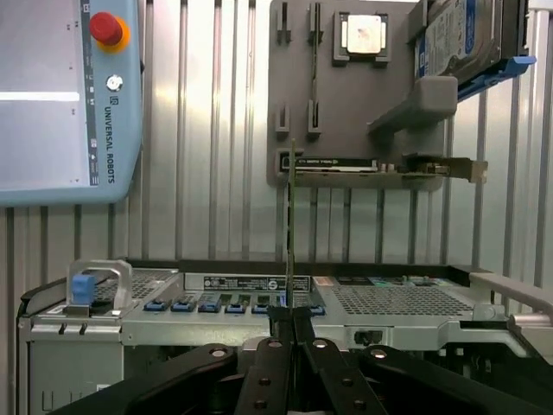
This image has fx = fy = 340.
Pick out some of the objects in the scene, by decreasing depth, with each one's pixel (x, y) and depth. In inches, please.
- gray plastic component holder: [340, 57]; 15.0 in
- gray plastic component holder: [282, 118]; 15.0 in
- gray plastic component holder: [303, 179]; 14.9 in
- gray plastic component holder: [283, 21]; 14.8 in
- gray plastic component holder: [418, 17]; 14.3 in
- hard disk drive: [480, 43]; 10.6 in
- gray plastic component holder: [433, 99]; 10.2 in
- metal server chassis: [64, 358]; 9.3 in

